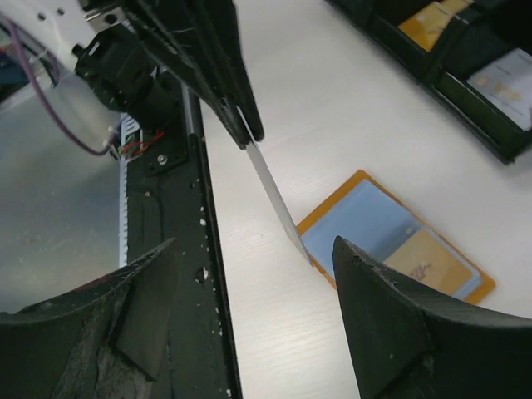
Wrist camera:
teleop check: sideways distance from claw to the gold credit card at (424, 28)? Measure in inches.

7.7 inches to the right

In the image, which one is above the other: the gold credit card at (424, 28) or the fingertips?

the gold credit card at (424, 28)

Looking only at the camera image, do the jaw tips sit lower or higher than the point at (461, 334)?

higher

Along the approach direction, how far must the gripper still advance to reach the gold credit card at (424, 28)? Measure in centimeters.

around 32.8 centimeters

